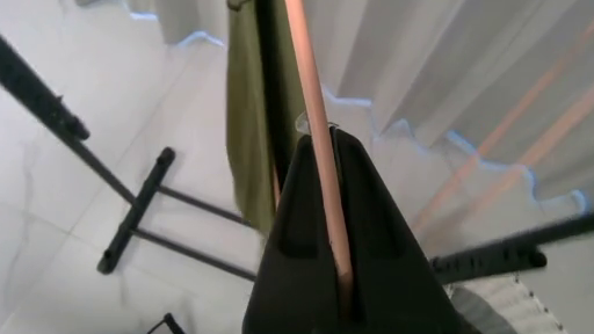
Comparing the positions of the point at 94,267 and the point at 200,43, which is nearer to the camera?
the point at 94,267

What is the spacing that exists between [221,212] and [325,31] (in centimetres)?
63.4

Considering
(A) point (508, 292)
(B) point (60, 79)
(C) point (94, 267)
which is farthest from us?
(B) point (60, 79)

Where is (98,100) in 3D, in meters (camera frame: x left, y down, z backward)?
(0.676, -0.226, -1.251)

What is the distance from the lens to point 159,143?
4.003 feet

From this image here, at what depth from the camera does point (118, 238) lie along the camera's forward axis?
107.1 cm

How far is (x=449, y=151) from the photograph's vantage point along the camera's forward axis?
4.315 feet

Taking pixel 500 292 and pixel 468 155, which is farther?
pixel 468 155

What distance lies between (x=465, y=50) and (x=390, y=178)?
18.88 inches

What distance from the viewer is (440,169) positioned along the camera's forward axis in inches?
50.70

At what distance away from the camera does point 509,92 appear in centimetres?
101.3

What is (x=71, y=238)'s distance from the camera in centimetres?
108.9

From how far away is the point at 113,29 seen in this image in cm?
135.4

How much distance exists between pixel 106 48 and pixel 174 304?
925 millimetres

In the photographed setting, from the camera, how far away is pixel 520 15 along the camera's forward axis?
781mm

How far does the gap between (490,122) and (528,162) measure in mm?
181

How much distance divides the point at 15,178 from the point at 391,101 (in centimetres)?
118.8

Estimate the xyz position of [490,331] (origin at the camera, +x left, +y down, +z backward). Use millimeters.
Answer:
(-460, 391, -909)

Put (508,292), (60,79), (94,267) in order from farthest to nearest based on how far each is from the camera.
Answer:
(60,79)
(94,267)
(508,292)

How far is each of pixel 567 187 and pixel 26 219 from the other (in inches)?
66.85

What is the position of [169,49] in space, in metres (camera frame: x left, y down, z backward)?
(0.467, -0.433, -1.352)

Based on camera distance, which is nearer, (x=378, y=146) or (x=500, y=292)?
(x=500, y=292)

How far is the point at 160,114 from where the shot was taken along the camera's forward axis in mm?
1258
